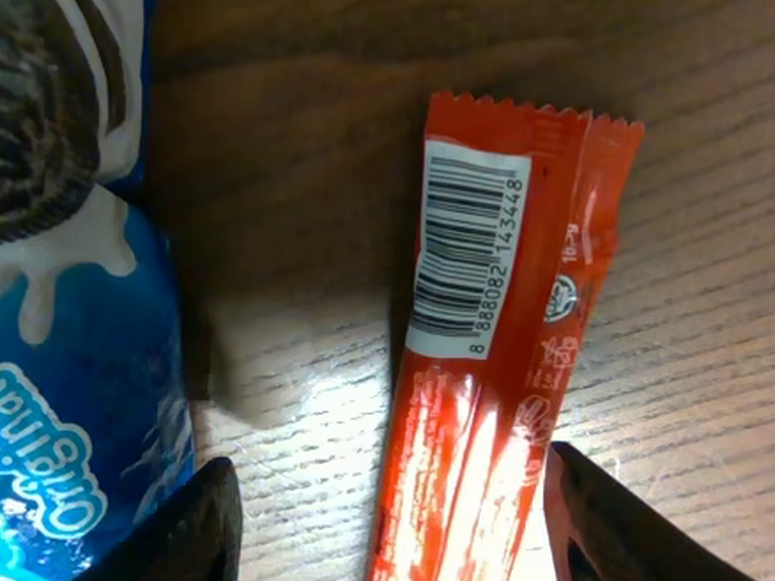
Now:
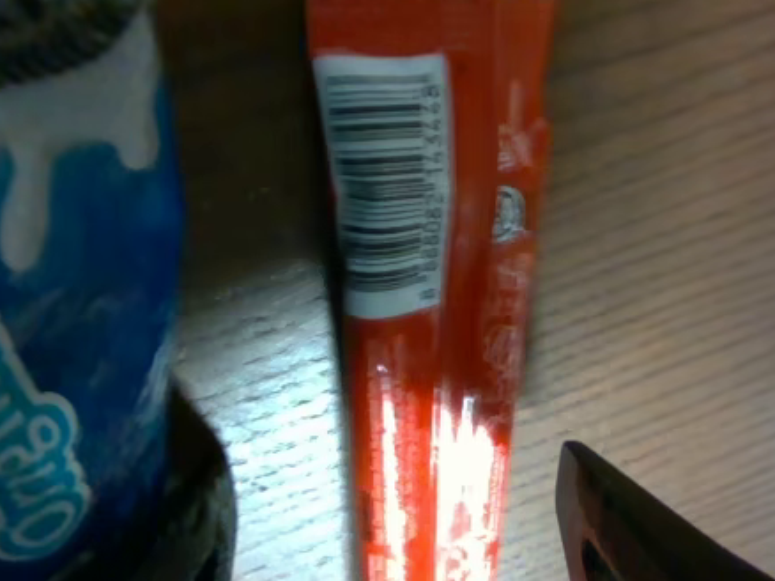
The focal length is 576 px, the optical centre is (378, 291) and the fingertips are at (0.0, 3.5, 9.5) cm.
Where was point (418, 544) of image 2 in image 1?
[422, 572]
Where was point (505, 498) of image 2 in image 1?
[513, 560]
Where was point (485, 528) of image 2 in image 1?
out of view
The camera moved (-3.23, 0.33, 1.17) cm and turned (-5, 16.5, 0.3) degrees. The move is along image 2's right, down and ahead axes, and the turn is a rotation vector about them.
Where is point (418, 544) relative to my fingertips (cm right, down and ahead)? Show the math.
Match in image 1: (422, 572)
Lens distortion: small
Without the rotation = (422, 572) rotated by (5, -16.5, -0.3) degrees = (257, 517)
Disparity in x = 257 - 418 = -161 px
Pixels from centre = 257 - 378 = -121 px
Depth = (focal length * move right - pixels from centre * move ahead) / disparity = (576 * (-3.23) - (-121) * 1.17) / (-161) = (-1860.48 - (-141.57)) / (-161) = -1718.91 / (-161) = 10.7 cm
Right of the camera = (x - centre x) * depth / focal length = (418 - 378) * 10.7 / 576 = 0.7 cm
Down from the camera = (y - centre y) * depth / focal length = (544 - 291) * 10.7 / 576 = 4.7 cm
Offset = (right, down, depth) - fingertips = (0.7, 4.7, 10.7) - (0.0, 3.5, 9.5) = (0.7, 1.2, 1.2) cm
Between the fingers? maybe
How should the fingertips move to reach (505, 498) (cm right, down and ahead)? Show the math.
Match in image 1: (513, 560)
Lens distortion: small
Without the rotation = (513, 560) rotated by (5, -16.5, -0.3) degrees = (344, 495)
Disparity in x = 344 - 505 = -161 px
Pixels from centre = 344 - 378 = -34 px
Depth = (focal length * move right - pixels from centre * move ahead) / disparity = (576 * (-3.23) - (-34) * 1.17) / (-161) = (-1860.48 - (-39.78)) / (-161) = -1820.7 / (-161) = 11.3 cm
Right of the camera = (x - centre x) * depth / focal length = (505 - 378) * 11.3 / 576 = 2.5 cm
Down from the camera = (y - centre y) * depth / focal length = (498 - 291) * 11.3 / 576 = 4.1 cm
Offset = (right, down, depth) - fingertips = (2.5, 4.1, 11.3) - (0.0, 3.5, 9.5) = (2.5, 0.6, 1.8) cm
Between the fingers? maybe
